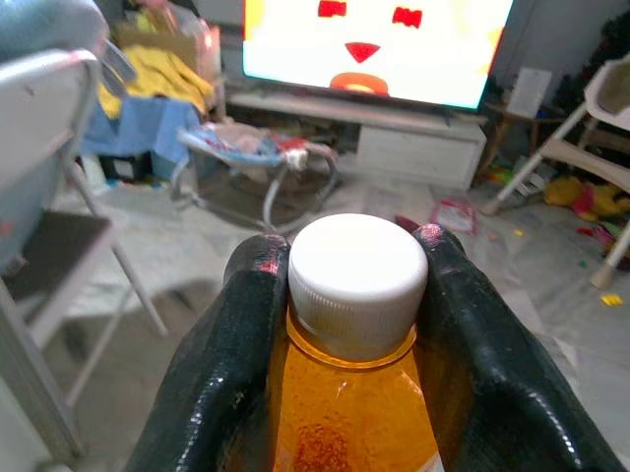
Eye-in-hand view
Point to an orange bottle.

(354, 414)

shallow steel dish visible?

no

What distance is the point at (258, 264) from the camera at? Reply in plain English.

Somewhere near 2.9 inches.

Let me know the depth of the point at (392, 261). Reply in plain English.

Somewhere near 3.0 inches.

Where in the image do you see the bottle cap, and how far from the camera (in inches)?

(356, 270), 2.8 inches

